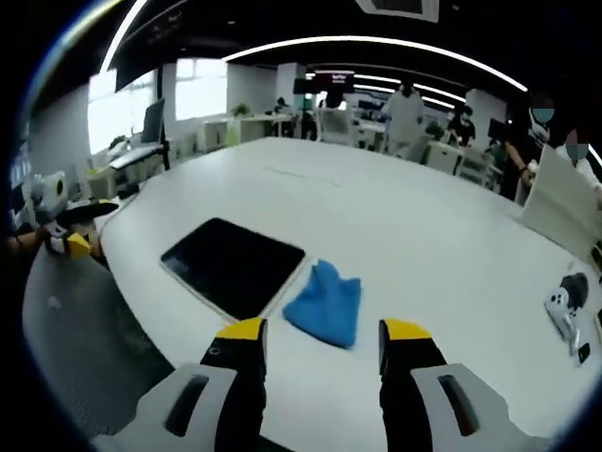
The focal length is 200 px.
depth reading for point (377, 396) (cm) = 14.1
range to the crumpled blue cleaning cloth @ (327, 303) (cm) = 23.3
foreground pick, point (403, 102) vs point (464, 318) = point (464, 318)
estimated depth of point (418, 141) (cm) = 204.4
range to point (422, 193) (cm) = 59.4
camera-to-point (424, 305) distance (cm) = 23.5
